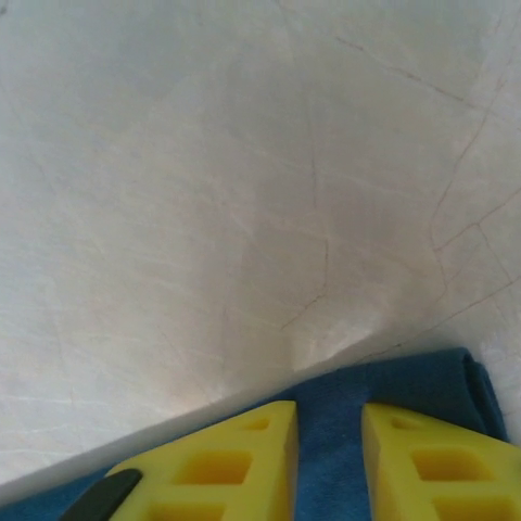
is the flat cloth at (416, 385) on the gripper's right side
yes
